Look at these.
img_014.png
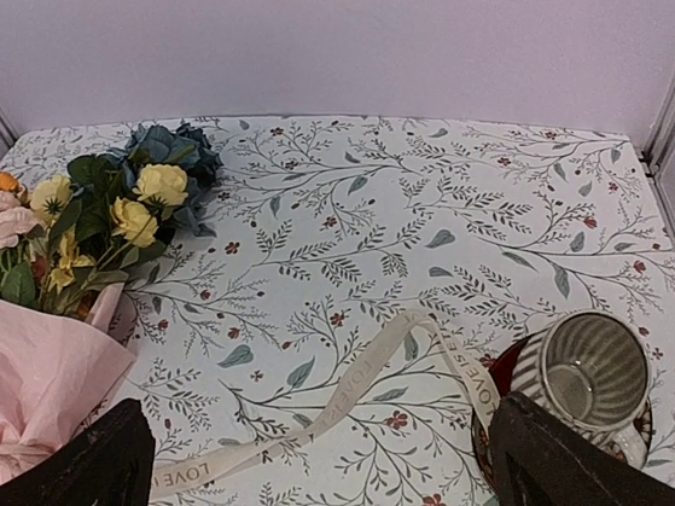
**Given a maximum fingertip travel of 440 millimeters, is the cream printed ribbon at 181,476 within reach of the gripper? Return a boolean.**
true

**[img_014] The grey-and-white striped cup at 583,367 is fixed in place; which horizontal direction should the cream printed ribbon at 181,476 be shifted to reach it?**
right

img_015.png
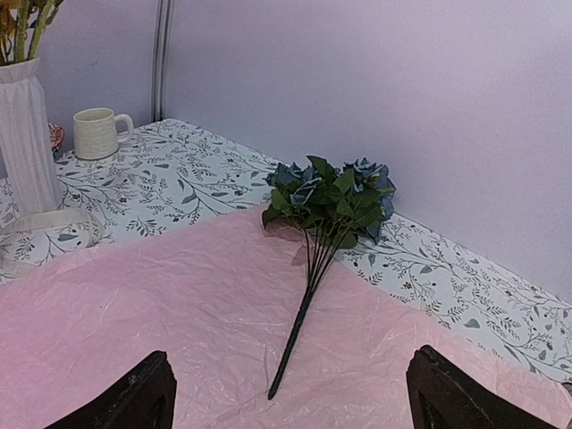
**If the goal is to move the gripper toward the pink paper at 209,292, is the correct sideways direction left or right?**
left

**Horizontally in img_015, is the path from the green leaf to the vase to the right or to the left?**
left

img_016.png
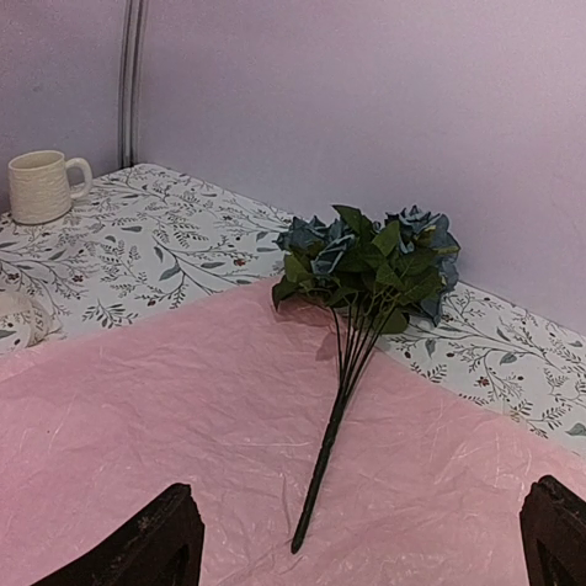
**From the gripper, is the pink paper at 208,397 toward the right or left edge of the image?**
left

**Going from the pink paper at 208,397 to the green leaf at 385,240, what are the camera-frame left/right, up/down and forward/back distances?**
right: 154 millimeters / up: 142 millimeters / forward: 115 millimeters

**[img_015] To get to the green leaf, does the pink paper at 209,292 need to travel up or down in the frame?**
up

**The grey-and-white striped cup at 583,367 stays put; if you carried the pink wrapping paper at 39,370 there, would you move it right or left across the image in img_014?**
right

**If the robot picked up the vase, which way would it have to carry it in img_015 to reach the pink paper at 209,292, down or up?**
down

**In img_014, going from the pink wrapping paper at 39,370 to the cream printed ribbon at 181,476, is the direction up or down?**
down

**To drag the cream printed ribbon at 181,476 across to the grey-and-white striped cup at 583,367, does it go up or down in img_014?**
up

